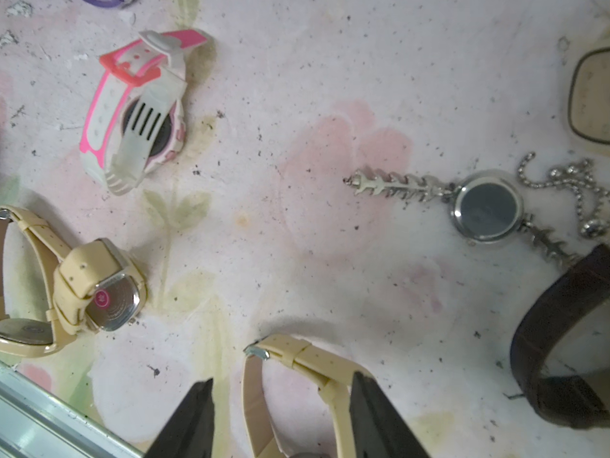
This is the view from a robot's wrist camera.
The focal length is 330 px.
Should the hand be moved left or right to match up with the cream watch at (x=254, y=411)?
Should be left.
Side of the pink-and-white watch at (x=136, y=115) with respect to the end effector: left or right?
Left, as far as I can tell.
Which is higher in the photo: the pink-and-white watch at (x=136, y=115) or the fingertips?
In the photo, the pink-and-white watch at (x=136, y=115) appears higher than the fingertips.
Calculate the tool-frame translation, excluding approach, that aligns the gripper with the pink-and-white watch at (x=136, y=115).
The gripper should go 2.7 in left and 2.3 in up.
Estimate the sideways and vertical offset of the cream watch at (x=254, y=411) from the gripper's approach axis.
The alignment correction needed for the cream watch at (x=254, y=411) in gripper coordinates is 0.5 in left and 2.3 in down.
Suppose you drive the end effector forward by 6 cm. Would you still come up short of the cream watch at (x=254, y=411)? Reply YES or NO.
NO
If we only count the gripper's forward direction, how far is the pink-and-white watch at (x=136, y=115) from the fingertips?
Approx. 3.7 in.
